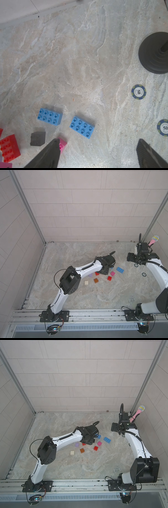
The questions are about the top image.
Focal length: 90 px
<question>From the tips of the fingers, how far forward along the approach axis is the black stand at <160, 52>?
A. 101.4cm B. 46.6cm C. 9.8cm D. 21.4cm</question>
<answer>D. 21.4cm</answer>
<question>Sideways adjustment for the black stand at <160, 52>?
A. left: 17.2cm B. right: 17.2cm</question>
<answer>B. right: 17.2cm</answer>
